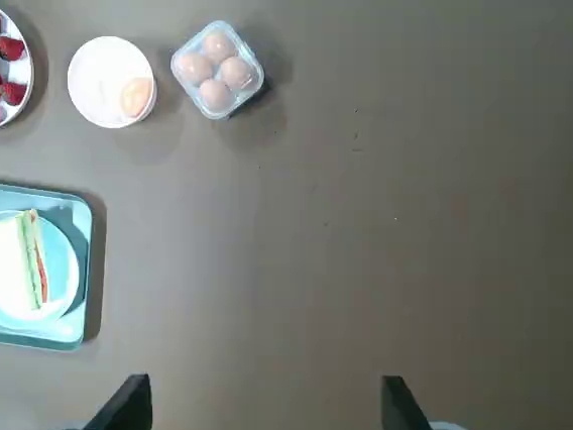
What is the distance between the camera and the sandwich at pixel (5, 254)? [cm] Approximately 55.9 cm
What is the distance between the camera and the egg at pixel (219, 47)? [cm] Approximately 50.2 cm
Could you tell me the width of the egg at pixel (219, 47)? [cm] Approximately 3.7 cm
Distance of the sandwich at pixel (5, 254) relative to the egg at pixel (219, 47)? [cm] Approximately 42.1 cm
